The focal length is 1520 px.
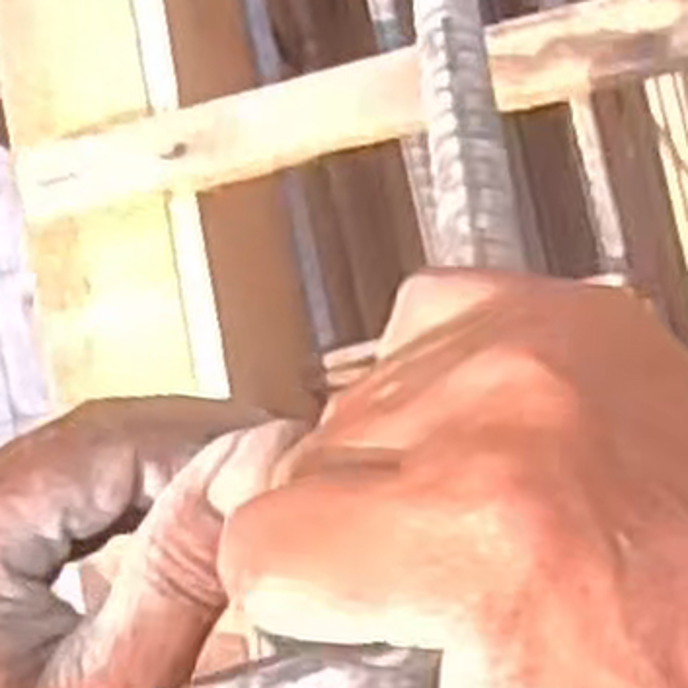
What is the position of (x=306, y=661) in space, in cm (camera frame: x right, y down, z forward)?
(-0.6, 5.1, 24.5)

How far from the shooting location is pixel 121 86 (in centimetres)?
60.2

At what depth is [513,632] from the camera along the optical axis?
23.3 cm

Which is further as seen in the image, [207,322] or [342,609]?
[207,322]

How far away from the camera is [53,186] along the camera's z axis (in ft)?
1.92

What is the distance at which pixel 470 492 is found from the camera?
23.4cm

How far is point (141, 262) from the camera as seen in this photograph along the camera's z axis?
59.0 centimetres

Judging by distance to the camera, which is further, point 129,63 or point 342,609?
point 129,63

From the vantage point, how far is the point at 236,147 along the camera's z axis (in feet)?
1.86

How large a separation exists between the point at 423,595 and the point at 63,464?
115 millimetres

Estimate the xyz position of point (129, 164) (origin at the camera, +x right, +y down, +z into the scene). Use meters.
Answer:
(-0.081, -0.068, 0.583)

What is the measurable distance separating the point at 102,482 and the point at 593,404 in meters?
0.12

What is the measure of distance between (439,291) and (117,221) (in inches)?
12.01

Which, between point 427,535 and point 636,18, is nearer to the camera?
point 427,535

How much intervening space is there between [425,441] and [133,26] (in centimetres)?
39.1

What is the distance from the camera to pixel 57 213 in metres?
0.59

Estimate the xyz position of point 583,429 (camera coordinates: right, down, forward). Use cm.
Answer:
(3.9, 1.4, 24.4)

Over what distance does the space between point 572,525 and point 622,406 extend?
27mm

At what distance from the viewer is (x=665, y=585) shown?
9.38 inches

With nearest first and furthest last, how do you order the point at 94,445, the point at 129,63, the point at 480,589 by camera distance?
the point at 480,589 < the point at 94,445 < the point at 129,63

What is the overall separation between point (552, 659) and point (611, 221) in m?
0.39

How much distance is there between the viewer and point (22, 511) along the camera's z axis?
12.53 inches

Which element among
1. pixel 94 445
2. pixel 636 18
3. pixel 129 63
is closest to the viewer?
pixel 94 445
